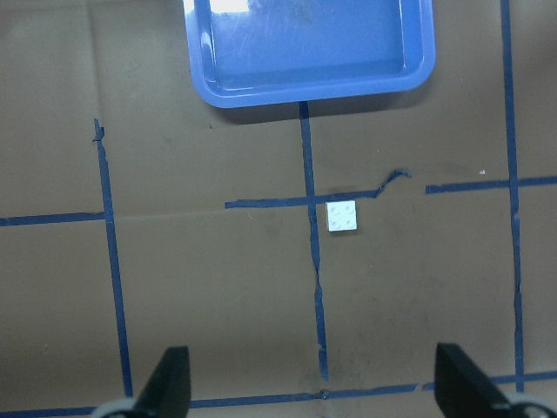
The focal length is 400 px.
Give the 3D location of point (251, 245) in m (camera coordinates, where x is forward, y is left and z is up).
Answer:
(0.480, 0.039, -0.046)

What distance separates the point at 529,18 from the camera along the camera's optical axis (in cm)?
46.2

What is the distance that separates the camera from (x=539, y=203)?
47.6cm

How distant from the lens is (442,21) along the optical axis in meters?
0.462

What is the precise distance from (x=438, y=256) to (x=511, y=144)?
156 mm

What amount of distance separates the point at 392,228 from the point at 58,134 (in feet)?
1.341

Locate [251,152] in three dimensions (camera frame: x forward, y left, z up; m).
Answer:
(0.472, 0.037, 0.063)

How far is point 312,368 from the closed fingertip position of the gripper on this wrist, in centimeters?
35.9

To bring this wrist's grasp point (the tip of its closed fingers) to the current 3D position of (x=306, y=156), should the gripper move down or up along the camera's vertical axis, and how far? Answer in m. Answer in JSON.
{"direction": "up", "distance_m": 0.119}

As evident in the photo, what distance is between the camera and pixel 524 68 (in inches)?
18.32

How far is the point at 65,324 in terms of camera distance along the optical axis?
1.596 feet

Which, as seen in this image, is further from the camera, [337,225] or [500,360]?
[500,360]

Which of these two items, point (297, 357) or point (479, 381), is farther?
point (297, 357)

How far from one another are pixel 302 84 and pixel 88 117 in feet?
0.831

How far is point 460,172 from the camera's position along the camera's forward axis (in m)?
0.474

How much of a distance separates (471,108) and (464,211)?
120 millimetres

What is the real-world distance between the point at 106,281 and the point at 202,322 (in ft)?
0.410

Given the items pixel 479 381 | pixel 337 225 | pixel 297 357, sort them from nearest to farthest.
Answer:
pixel 479 381 < pixel 337 225 < pixel 297 357

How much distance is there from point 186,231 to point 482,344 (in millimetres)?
383

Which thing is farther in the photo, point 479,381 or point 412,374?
point 412,374

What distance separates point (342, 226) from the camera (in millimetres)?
461

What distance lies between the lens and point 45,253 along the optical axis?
1.577 ft

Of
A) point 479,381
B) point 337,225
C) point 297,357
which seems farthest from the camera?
point 297,357

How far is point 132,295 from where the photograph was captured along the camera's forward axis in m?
0.484

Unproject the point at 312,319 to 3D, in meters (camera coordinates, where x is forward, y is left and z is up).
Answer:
(0.486, -0.035, -0.136)

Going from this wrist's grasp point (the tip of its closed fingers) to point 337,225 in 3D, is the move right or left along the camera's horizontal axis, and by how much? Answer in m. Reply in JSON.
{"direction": "right", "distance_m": 0.050}

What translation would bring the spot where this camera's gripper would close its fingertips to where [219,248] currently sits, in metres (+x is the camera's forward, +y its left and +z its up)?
(0.321, 0.087, 0.009)
